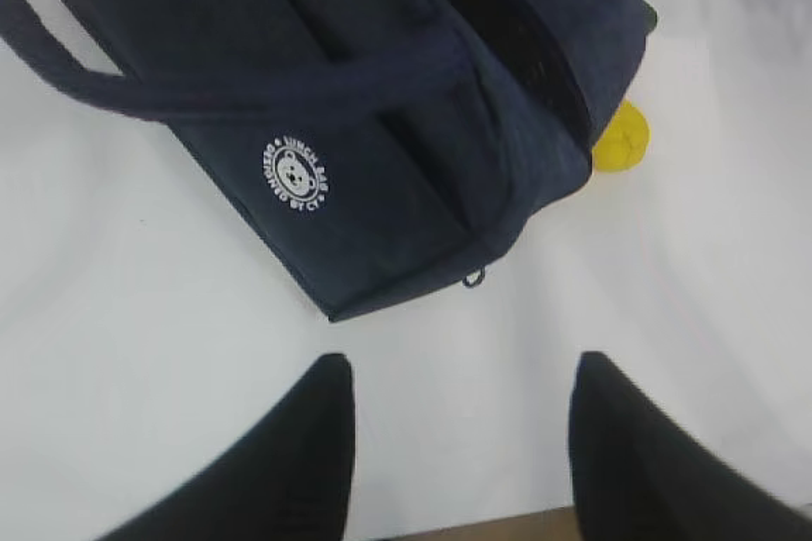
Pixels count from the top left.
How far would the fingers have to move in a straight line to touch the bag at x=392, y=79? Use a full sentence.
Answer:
Right now, the bag at x=392, y=79 is 0.155 metres from the gripper tips.
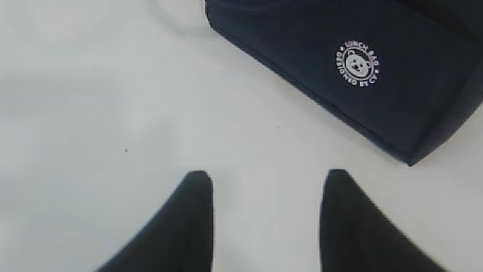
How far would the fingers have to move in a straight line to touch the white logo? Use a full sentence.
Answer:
Right now, the white logo is 0.277 metres from the gripper tips.
